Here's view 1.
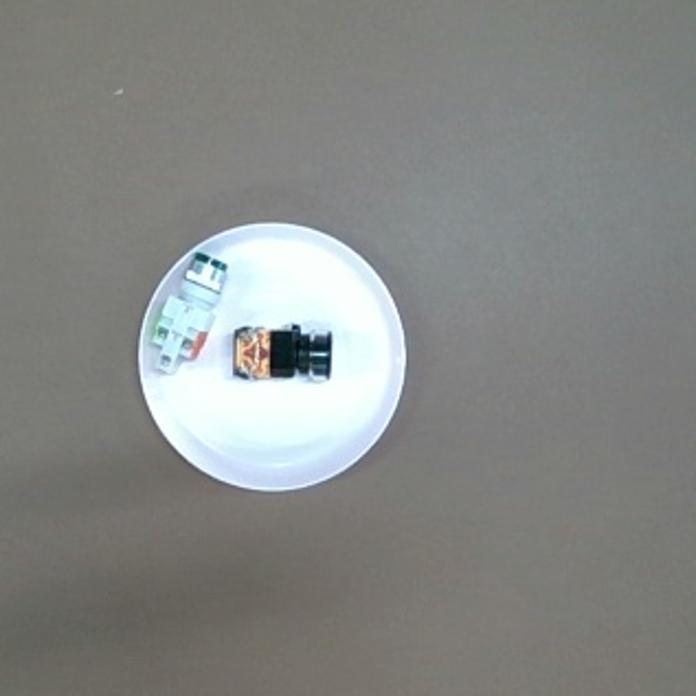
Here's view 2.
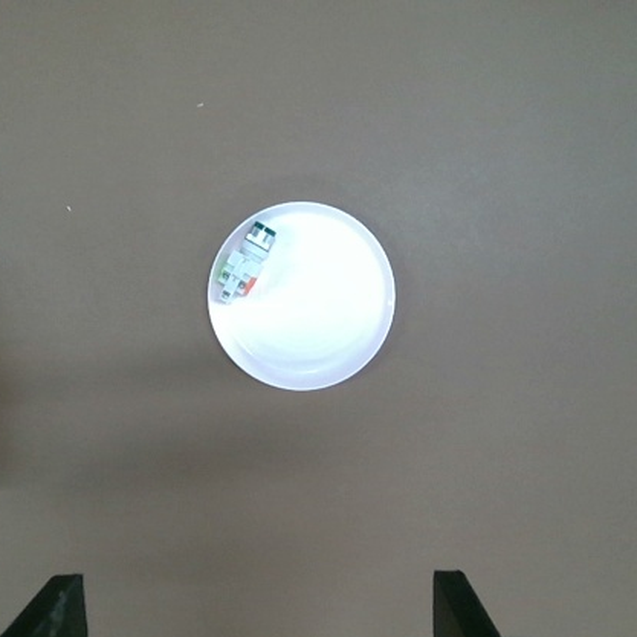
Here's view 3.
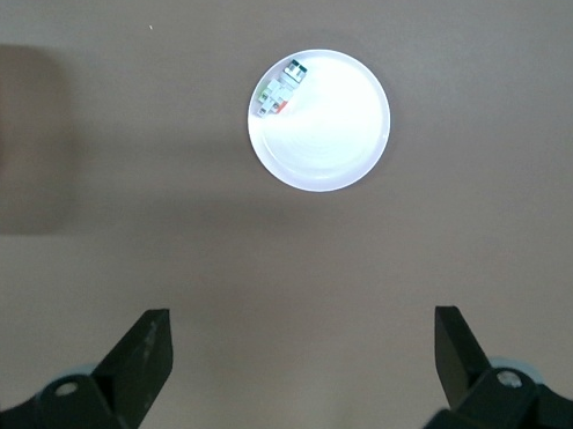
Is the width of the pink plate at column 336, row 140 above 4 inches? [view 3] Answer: yes
